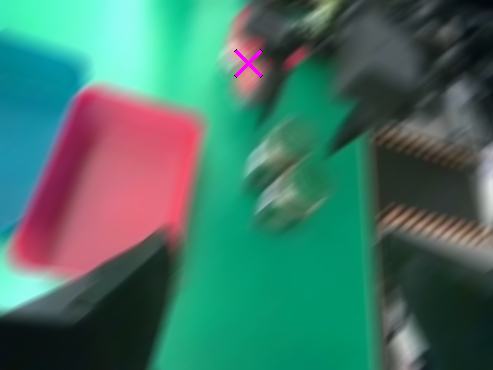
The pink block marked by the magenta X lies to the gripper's left.
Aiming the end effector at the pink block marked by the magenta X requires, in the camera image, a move up.
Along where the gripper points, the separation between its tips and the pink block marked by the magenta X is 36 centimetres.
